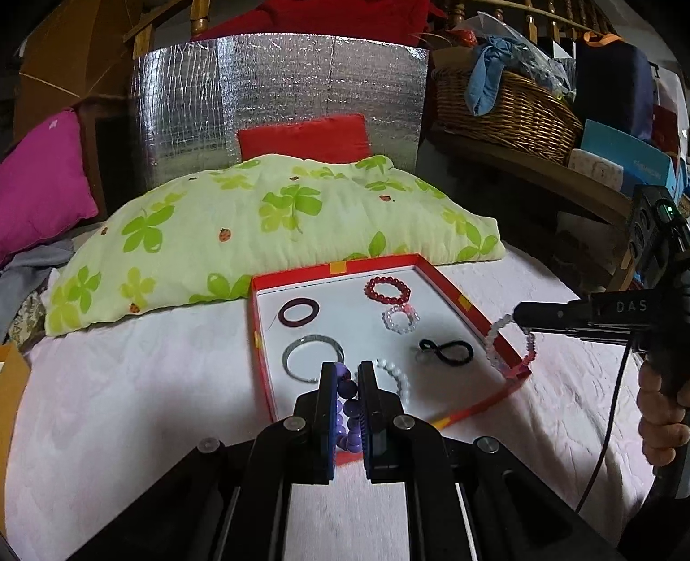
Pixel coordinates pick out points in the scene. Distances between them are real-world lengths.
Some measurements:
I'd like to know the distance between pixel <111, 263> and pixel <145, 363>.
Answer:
The 3D distance between pixel <111, 263> and pixel <145, 363> comes to 17.3 centimeters.
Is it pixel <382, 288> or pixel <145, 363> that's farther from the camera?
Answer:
Comparing how far pixel <382, 288> and pixel <145, 363> are from the camera, the farther is pixel <382, 288>.
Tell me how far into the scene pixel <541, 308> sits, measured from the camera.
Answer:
Looking through the camera, pixel <541, 308> is about 16.2 centimeters away.
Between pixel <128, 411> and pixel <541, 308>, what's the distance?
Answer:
Straight-line distance, pixel <128, 411> to pixel <541, 308>: 39.4 centimeters.
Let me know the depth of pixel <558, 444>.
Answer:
Relative to the camera, pixel <558, 444> sits at a depth of 18.7 centimeters.
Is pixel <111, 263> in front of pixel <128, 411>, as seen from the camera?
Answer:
No.
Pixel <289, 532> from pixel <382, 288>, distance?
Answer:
The distance of pixel <289, 532> from pixel <382, 288> is about 32.8 centimeters.
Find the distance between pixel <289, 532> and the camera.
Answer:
In camera coordinates, pixel <289, 532> has a depth of 13.8 centimeters.
